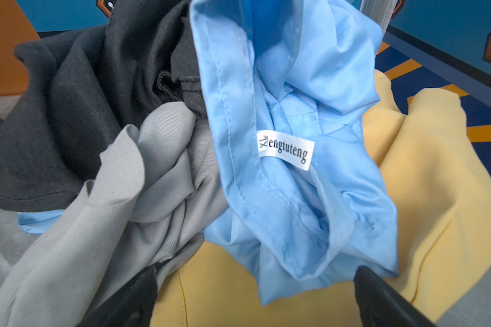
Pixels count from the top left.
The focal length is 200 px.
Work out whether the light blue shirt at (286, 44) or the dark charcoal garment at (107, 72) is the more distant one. The dark charcoal garment is more distant.
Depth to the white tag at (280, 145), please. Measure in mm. Around 122 mm.
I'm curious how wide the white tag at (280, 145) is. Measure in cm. Just about 1.5 cm.
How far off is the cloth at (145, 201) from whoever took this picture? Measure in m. About 0.116 m.
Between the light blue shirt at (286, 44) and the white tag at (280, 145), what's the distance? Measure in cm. Looks like 5.7 cm.
